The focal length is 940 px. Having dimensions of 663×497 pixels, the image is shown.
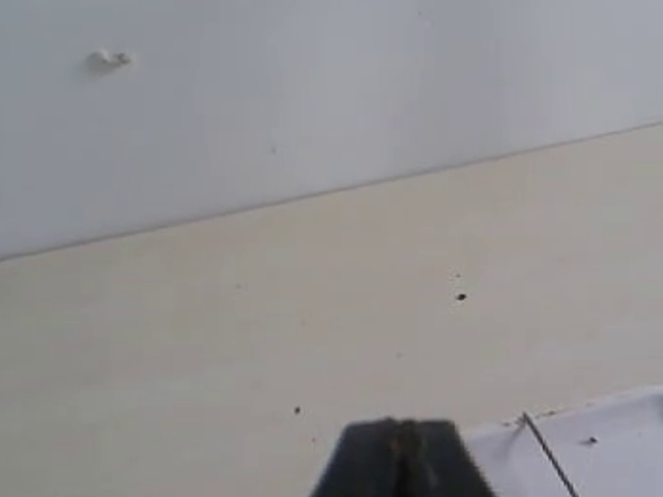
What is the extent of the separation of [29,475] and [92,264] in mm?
143

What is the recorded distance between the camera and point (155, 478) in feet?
1.549

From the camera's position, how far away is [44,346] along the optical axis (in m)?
0.529

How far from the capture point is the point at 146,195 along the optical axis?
1.876 ft

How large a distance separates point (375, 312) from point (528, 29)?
0.199 metres

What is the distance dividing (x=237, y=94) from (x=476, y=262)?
17.8cm

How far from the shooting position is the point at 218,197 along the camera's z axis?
1.939 ft

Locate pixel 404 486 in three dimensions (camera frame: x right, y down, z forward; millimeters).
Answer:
(8, 25, 97)

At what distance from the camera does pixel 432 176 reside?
63.7 cm

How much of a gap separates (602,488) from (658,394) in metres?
0.065

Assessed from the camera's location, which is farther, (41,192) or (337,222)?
(337,222)

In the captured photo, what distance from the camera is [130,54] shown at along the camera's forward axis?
503mm

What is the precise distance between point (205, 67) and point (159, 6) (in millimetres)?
45

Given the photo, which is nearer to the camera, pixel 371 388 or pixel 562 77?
pixel 371 388

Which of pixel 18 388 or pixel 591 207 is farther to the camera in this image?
pixel 591 207

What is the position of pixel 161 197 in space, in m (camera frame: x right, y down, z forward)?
(-0.103, -0.031, 0.577)

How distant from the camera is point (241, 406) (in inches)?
19.80

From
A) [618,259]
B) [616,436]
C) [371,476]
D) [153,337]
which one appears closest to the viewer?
[371,476]

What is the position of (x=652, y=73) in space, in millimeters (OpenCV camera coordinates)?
(220, -120, 636)

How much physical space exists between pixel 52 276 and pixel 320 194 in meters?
0.173

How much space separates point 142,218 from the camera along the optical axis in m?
0.584

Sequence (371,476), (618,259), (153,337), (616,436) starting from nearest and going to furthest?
(371,476) < (616,436) < (153,337) < (618,259)

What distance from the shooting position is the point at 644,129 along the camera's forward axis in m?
0.678
